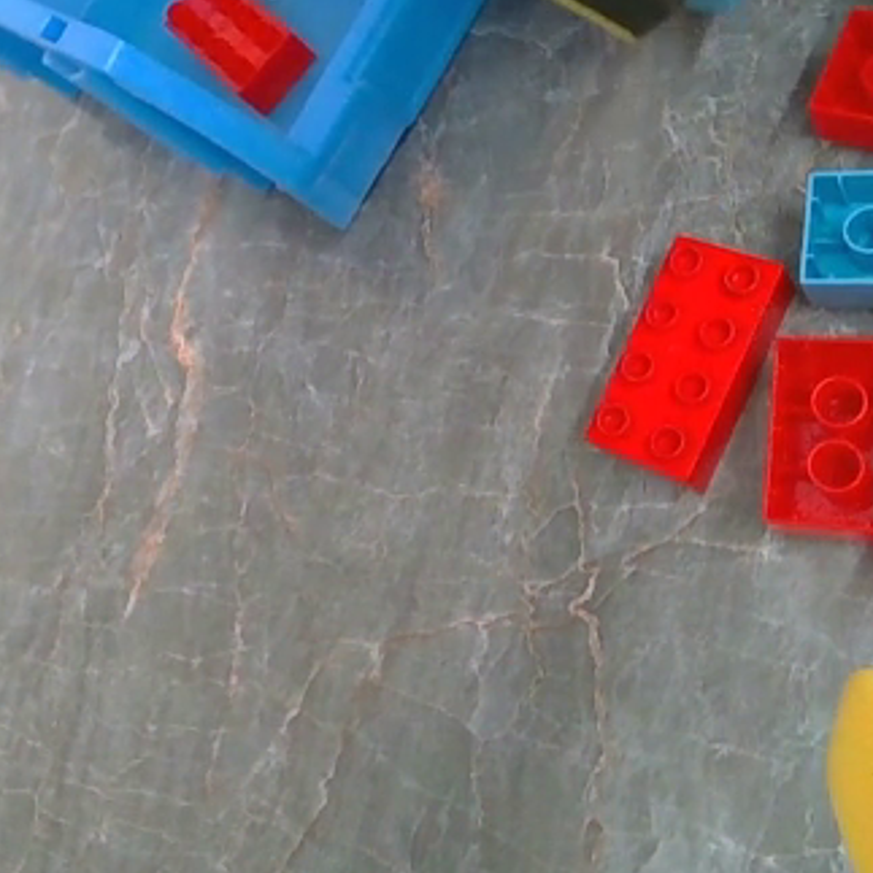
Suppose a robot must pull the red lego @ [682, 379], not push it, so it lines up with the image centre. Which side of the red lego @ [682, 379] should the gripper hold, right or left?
Left.

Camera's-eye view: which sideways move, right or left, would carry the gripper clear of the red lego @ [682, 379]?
Left.

